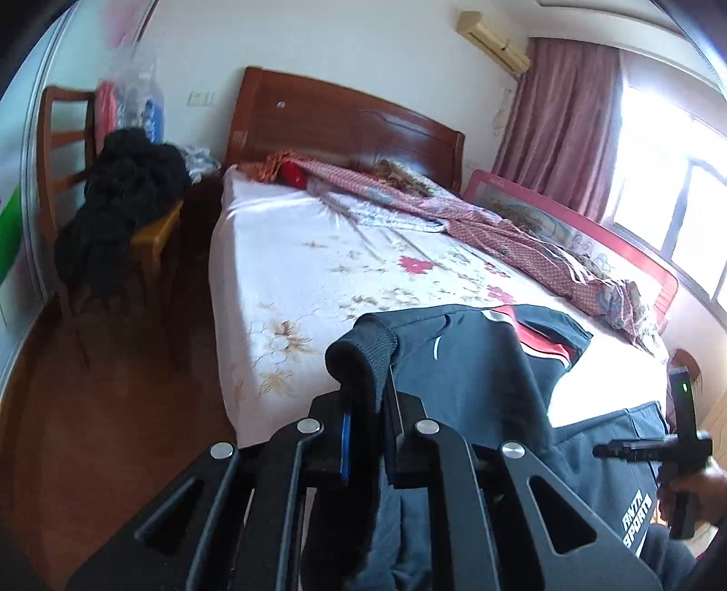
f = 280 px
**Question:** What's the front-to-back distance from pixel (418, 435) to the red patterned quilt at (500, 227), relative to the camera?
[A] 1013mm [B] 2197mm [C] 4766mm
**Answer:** A

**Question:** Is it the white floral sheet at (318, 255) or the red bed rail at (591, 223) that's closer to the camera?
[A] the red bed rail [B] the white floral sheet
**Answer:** B

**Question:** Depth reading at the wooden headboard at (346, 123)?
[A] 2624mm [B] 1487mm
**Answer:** B

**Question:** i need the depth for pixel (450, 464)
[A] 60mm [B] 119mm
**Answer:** A

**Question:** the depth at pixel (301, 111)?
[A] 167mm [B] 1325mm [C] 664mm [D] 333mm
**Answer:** B

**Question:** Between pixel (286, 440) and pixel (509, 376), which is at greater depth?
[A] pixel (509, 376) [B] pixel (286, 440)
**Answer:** A

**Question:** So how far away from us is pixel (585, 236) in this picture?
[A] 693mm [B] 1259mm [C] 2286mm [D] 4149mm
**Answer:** B

